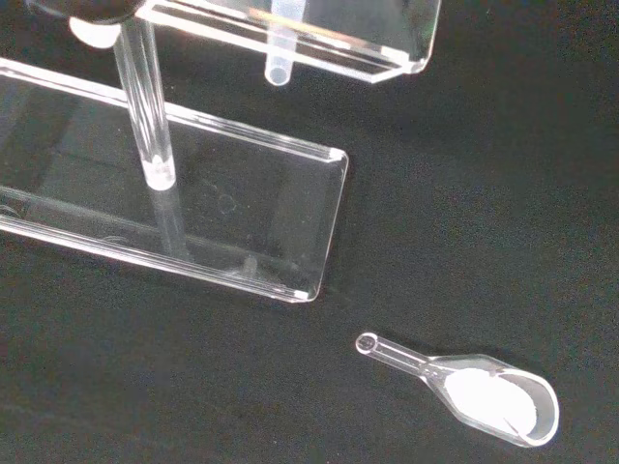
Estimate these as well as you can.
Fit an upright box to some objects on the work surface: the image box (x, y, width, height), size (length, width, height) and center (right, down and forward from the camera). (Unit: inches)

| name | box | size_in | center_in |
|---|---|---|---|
| clear plastic scoop | [356, 333, 203, 115] | [4.1, 1.3, 0.6] | [3.0, 3.0, 12.0] |

